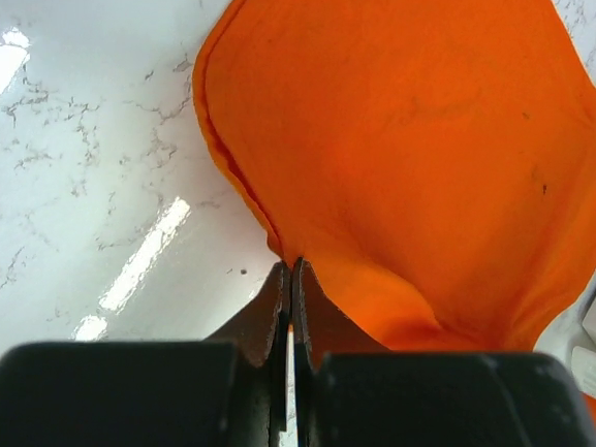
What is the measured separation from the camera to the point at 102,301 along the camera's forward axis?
276 millimetres

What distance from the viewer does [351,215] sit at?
353 mm

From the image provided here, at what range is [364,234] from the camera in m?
0.367

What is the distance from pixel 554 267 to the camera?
20.91 inches

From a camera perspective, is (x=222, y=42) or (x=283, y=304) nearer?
(x=283, y=304)

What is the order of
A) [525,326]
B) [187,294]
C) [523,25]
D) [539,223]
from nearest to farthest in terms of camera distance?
[187,294], [523,25], [539,223], [525,326]

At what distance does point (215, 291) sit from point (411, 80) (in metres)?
0.234

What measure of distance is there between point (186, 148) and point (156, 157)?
0.020m

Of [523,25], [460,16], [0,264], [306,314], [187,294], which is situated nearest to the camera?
[306,314]

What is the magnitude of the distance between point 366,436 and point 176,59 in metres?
0.260

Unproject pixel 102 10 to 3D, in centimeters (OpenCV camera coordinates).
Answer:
(-10.9, -11.9, 22.2)

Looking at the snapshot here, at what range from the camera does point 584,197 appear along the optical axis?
51.5 centimetres

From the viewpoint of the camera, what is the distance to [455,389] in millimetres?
32

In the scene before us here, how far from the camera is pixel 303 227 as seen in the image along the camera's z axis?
329mm

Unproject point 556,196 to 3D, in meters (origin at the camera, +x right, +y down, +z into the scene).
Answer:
(0.314, -0.033, 0.488)

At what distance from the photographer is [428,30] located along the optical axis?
32.4cm

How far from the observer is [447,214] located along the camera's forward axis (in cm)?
41.2

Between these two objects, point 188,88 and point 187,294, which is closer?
point 188,88

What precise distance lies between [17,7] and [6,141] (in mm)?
70

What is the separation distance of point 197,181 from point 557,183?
430 millimetres

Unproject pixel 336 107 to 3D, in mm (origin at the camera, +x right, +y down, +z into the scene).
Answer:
(29, -88, 307)

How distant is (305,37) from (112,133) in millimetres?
144

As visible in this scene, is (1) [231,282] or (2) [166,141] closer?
(2) [166,141]
